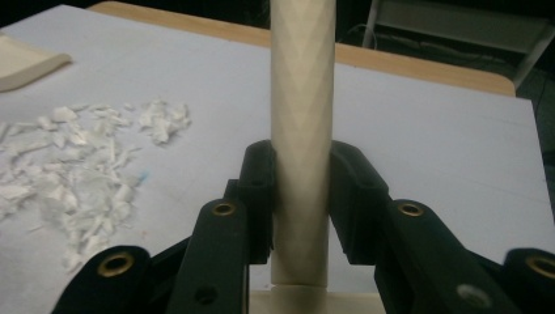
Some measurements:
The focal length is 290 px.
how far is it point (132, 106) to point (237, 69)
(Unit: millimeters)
My estimate is 141 millimeters.

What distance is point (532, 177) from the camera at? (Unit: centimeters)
Its depth is about 25.6 centimeters.

